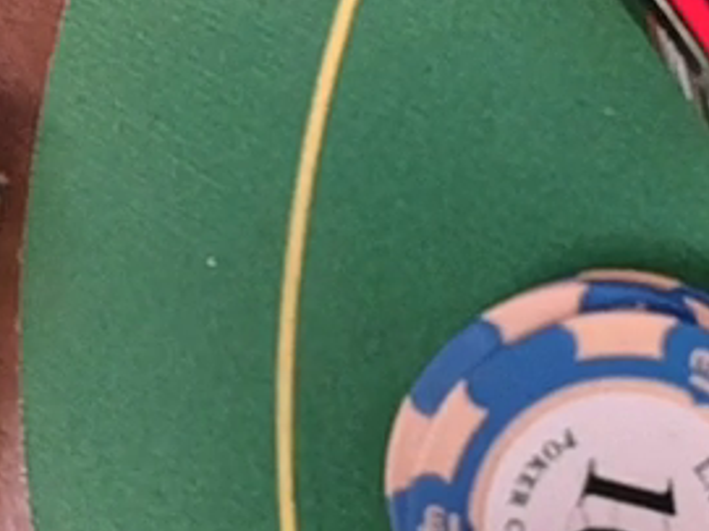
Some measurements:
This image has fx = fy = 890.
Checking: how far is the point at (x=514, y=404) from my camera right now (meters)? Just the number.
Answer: 0.077
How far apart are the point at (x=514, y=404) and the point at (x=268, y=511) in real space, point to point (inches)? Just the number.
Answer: 1.4
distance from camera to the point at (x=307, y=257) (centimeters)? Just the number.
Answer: 9.6
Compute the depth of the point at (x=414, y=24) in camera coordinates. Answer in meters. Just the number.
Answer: 0.093
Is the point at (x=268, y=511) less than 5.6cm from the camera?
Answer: no
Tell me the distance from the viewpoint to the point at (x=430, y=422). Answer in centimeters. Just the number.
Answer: 8.1
